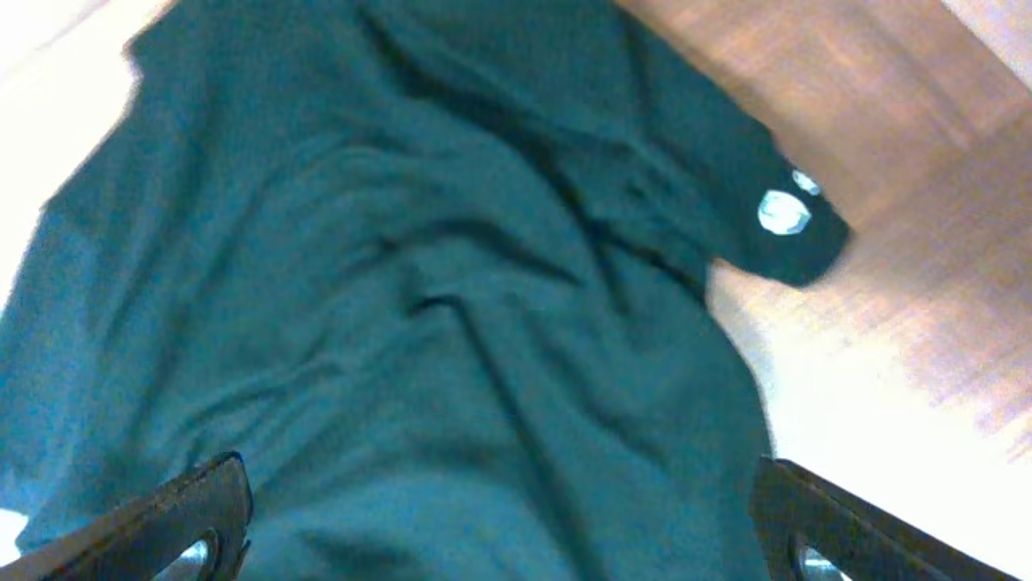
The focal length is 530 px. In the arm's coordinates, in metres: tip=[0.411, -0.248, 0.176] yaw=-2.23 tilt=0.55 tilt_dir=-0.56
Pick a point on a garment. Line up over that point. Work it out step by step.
Garment: at (395, 218)
Spot straight below the gripper: (532, 398)
Gap right in the picture ≈ -0.075 m
Gap up in the picture ≈ 0.097 m
Picture right, in the arm's axes = (cos(yaw), sin(yaw)) = (cos(-2.23), sin(-2.23)) = (-0.612, -0.790)
Picture up, in the arm's axes = (-sin(yaw), cos(yaw)) = (0.790, -0.612)
Move = gap right * picture right + gap up * picture up = -0.075 * (-0.612, -0.790) + 0.097 * (0.790, -0.612) = (0.123, 0.000) m
New position = tip + move = (0.411, -0.248) + (0.123, 0.000) = (0.534, -0.248) m
Distance to move = sqrt(0.123^2 + 0.000^2) = 0.123 m
Lined up before the move (within 0.02 m)? 0.123 >= 0.02, so no
